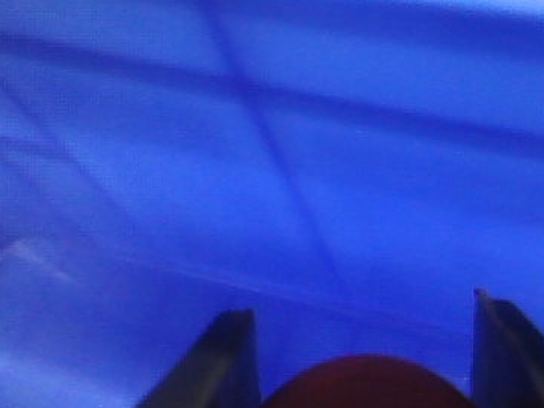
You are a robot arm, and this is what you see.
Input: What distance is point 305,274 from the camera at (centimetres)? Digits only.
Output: 22
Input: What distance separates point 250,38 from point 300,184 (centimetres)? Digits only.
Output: 5
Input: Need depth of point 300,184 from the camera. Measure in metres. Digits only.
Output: 0.16
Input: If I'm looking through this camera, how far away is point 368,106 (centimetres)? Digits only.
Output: 13
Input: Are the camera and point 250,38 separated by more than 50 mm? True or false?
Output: True
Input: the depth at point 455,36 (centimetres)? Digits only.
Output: 10
